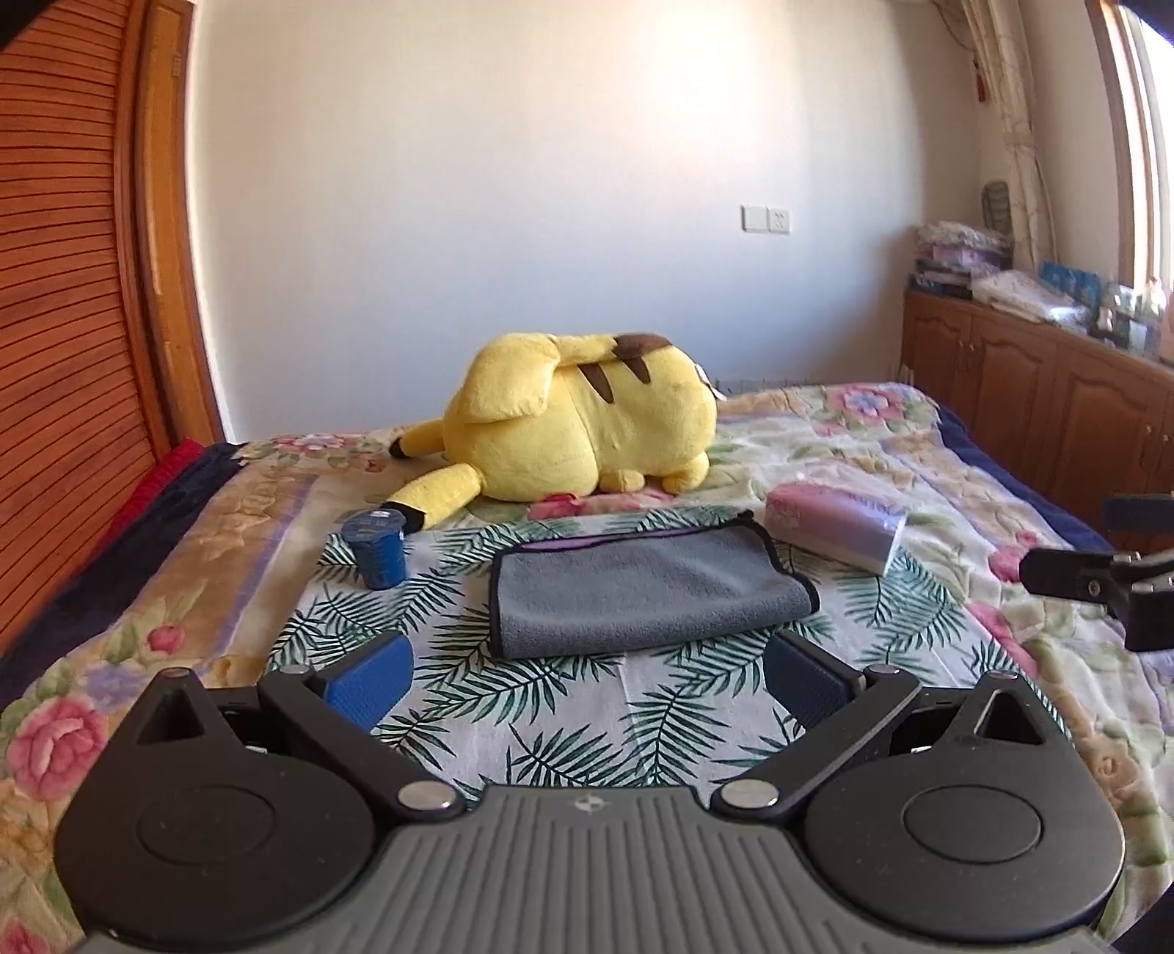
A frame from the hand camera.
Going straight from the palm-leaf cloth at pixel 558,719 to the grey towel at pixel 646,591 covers 16.7 cm.
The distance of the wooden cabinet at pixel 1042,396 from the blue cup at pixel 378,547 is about 159.6 cm.
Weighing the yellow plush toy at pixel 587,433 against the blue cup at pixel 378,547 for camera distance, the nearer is the blue cup.
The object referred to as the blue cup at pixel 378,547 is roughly 8.4 cm long.
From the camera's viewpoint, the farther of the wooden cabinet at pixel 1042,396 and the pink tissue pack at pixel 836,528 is the wooden cabinet.
